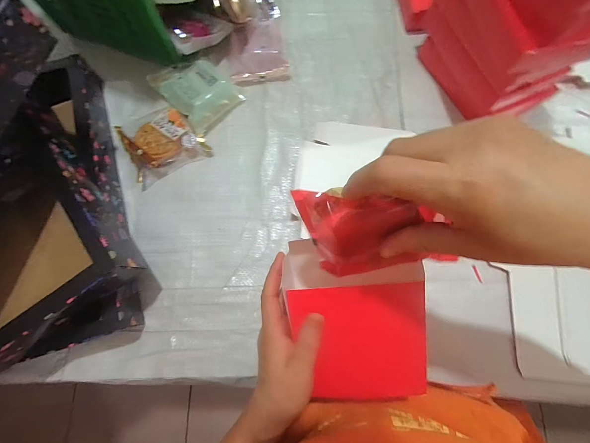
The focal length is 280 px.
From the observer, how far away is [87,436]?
0.994 meters

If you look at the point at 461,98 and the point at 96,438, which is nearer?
the point at 461,98

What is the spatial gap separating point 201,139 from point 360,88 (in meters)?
0.285

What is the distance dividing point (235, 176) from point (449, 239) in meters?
0.353

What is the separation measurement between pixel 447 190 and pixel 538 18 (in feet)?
1.077

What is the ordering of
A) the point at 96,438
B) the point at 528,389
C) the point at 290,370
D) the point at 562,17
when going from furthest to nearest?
the point at 96,438 > the point at 528,389 > the point at 562,17 > the point at 290,370

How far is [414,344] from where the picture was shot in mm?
270

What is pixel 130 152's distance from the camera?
432mm

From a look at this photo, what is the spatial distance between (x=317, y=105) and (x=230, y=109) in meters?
0.149

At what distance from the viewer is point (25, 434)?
93.1cm

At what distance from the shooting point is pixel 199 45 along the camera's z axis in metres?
0.449

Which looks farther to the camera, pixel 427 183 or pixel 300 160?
pixel 300 160

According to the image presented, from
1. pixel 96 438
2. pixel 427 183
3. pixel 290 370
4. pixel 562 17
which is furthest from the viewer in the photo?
pixel 96 438

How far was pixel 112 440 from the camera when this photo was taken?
40.14 inches

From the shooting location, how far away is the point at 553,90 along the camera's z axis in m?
0.445

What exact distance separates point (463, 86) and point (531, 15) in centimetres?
13.1

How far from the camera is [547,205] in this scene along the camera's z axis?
0.134 m

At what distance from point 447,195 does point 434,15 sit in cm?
44.9

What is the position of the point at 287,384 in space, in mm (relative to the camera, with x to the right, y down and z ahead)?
(-7, 147, 253)

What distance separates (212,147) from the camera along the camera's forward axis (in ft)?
1.510

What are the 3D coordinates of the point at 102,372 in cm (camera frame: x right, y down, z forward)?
(-26.4, 20.7, 38.2)

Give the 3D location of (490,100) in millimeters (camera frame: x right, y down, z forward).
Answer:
(288, -178, 410)

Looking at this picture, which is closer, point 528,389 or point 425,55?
point 528,389
